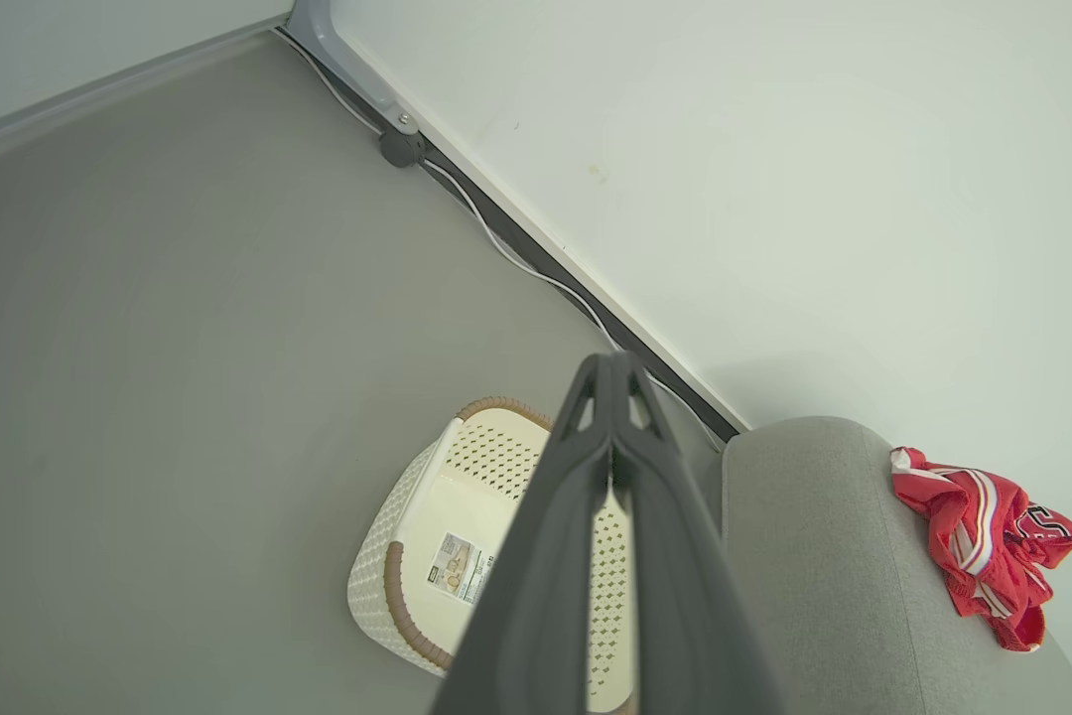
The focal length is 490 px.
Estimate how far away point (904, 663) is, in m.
0.43
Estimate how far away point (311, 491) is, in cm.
40.3
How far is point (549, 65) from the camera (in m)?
0.54
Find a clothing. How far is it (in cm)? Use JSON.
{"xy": [980, 535], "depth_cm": 49.4}
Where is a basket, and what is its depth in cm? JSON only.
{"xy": [446, 497], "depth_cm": 48.7}
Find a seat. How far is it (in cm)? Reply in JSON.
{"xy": [833, 557], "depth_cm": 51.9}
